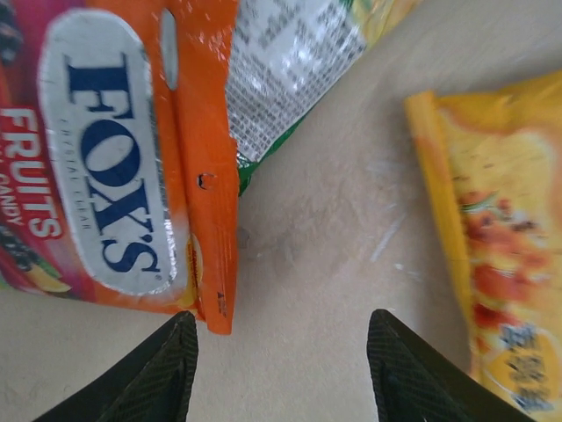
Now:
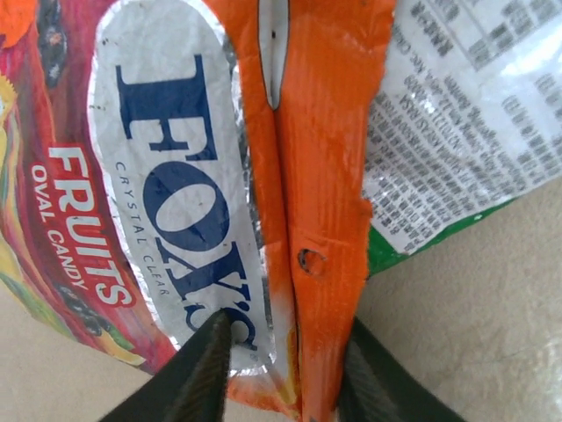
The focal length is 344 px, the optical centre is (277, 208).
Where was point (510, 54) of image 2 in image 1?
[277, 42]
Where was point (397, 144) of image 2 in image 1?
[235, 94]
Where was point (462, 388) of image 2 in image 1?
[296, 238]
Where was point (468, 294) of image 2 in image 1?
[291, 182]
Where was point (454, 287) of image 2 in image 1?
[283, 180]
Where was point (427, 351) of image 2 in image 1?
[275, 222]
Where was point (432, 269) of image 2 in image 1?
[270, 172]
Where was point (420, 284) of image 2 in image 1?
[265, 183]
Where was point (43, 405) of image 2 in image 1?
out of view
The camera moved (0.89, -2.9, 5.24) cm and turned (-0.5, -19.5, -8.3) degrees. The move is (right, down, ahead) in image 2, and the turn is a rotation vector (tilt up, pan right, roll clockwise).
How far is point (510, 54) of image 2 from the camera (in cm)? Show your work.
Match in image 1: (277, 42)
Lens distortion: small
With the camera's turn undone = (277, 42) rotated by (0.5, 19.5, 8.3) degrees = (426, 37)
Shift in x = 426 − 510 = -84 px
Pixels from centre = 426 − 277 = 149 px
Depth = (focal length × move right − pixels from centre × move ahead) ÷ shift = (344 × 0.89 − 149 × 5.24) ÷ (-84) = (306.16 − 780.76) ÷ (-84) = -474.6 ÷ (-84) = 5.7 cm
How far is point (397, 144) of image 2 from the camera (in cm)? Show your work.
Match in image 1: (235, 94)
Lens distortion: small
With the camera's turn undone = (235, 94) rotated by (0.5, 19.5, 8.3) degrees = (371, 91)
Shift in y = 91 − 144 = -53 px
Pixels from centre = 91 − 208 = -117 px
Depth = (focal length × move down − pixels from centre × move ahead) ÷ shift = (344 × (-2.9) − (-117) × 5.24) ÷ (-53) = (-997.6 − (-613.08)) ÷ (-53) = -384.52 ÷ (-53) = 7.3 cm
